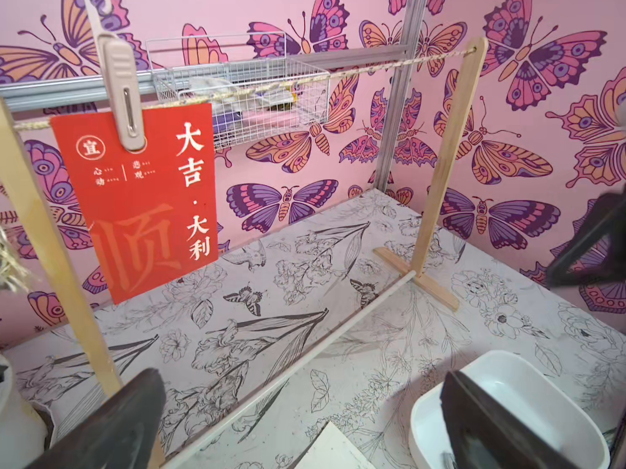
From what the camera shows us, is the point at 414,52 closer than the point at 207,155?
No

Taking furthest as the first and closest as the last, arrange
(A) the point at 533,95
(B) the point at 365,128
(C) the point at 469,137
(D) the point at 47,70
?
(B) the point at 365,128
(C) the point at 469,137
(A) the point at 533,95
(D) the point at 47,70

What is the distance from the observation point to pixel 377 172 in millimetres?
1031

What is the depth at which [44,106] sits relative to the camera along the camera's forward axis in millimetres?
395

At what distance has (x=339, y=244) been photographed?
0.781m

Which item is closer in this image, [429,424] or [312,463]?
[312,463]

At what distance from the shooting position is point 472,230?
0.858m

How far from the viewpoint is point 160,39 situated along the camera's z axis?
463 millimetres

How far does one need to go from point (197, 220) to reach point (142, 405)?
0.172m

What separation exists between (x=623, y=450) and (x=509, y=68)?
681mm

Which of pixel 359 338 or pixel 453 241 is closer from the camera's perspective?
pixel 359 338

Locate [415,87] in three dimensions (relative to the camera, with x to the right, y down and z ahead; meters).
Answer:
(0.304, -0.412, 0.841)

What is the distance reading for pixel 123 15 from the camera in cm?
41.9

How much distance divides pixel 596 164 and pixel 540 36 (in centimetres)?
26.9

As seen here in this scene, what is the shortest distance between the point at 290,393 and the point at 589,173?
0.724 m

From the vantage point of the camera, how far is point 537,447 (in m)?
0.065

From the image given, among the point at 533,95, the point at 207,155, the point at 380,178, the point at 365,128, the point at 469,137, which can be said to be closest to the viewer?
the point at 207,155

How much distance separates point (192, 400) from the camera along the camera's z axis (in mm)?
470

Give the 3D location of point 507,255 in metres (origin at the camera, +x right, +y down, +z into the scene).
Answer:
(0.533, 0.053, 0.801)

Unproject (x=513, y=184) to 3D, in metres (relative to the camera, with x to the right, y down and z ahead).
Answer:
(0.501, -0.119, 0.725)

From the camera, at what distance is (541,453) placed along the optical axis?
64 mm

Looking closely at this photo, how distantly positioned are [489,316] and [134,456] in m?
0.699

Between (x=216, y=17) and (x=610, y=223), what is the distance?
1.980 feet
